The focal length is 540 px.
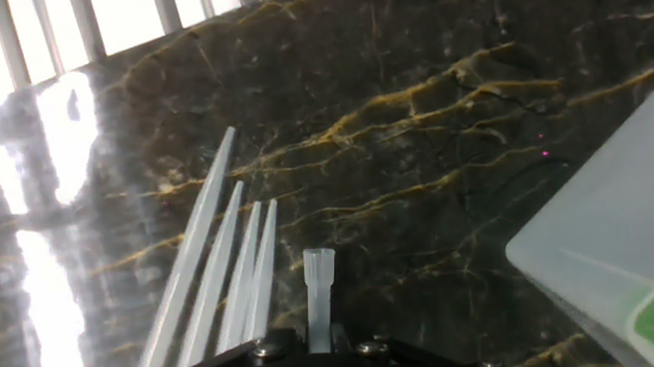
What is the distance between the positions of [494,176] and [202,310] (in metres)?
0.16

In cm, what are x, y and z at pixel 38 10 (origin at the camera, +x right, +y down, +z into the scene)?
(-13.9, -8.4, 26.2)

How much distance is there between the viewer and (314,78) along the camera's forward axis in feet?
0.86

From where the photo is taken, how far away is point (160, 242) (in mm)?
267

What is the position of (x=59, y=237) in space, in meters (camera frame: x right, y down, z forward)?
(-0.132, 0.027, 0.268)

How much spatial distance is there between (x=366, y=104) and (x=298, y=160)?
1.69 inches

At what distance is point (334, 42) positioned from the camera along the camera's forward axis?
10.26 inches

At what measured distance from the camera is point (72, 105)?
26.4 cm

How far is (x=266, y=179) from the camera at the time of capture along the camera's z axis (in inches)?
10.43

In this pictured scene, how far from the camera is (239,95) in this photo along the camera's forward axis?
0.862 feet

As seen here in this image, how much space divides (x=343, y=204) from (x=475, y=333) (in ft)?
0.30

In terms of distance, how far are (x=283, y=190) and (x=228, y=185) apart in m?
0.03

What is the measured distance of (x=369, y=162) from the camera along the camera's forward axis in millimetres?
264

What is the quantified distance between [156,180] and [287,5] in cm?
10.6

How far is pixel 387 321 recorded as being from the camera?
26.8 centimetres

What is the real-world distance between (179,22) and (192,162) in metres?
0.07

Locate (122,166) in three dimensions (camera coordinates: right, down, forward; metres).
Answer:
(-0.100, -0.008, 0.265)

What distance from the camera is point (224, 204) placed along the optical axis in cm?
26.6
